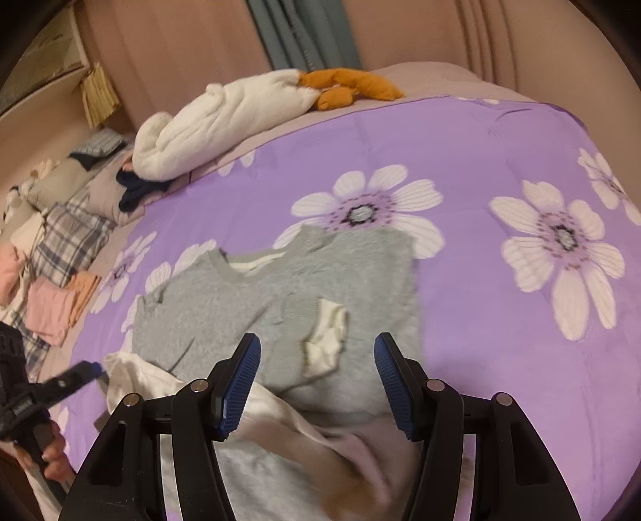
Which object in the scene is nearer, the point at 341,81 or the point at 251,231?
the point at 251,231

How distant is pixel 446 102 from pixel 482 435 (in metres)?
0.55

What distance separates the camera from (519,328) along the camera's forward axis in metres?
0.17

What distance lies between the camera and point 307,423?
15.2cm

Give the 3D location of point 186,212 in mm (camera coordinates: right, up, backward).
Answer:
(-330, 154, -532)

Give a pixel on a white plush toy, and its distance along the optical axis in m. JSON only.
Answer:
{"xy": [224, 120], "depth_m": 0.482}

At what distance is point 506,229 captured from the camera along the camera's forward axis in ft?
0.78

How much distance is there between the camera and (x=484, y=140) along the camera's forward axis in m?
0.34

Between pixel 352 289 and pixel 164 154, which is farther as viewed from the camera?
pixel 164 154

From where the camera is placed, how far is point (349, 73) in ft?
1.70

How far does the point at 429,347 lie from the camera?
191 millimetres

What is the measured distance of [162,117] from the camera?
1.724 ft

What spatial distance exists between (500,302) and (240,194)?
19.24 inches

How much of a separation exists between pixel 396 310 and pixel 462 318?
0.07 m

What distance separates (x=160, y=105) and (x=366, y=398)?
172.4 cm

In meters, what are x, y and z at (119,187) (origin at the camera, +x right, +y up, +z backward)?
(-0.788, 0.344, -0.691)

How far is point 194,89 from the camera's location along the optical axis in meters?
0.96
